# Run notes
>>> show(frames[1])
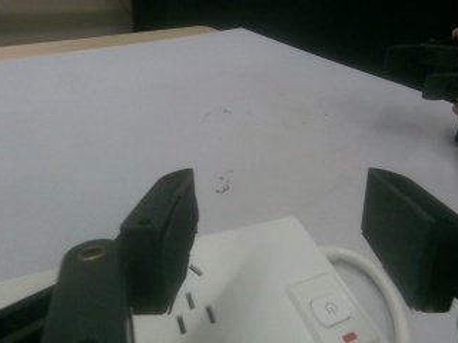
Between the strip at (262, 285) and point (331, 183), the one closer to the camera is the strip at (262, 285).
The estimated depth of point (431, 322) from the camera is 17.1 centimeters.
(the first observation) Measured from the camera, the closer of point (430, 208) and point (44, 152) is point (430, 208).
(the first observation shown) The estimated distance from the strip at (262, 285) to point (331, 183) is 14.1 centimeters.
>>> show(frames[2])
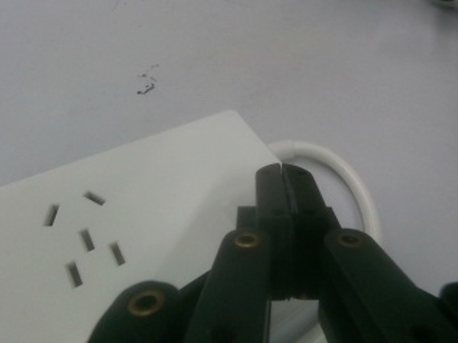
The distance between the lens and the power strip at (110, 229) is 10.4 centimeters.
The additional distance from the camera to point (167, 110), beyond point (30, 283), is 8.3 centimeters.
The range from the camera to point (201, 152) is 12.8 centimeters.
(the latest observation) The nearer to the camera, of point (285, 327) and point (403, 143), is point (285, 327).
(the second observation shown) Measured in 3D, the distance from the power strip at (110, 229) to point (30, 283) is 2.5 centimeters.
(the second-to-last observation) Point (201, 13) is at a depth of 113.9 centimeters.
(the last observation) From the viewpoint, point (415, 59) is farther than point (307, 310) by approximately 14.8 centimeters.
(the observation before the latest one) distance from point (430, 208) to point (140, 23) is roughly 158.5 centimeters
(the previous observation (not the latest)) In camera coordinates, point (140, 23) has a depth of 142.9 centimeters.
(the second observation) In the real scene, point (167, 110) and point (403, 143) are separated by 13.9 centimeters, point to point.
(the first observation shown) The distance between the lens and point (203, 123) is 30.9 centimeters.
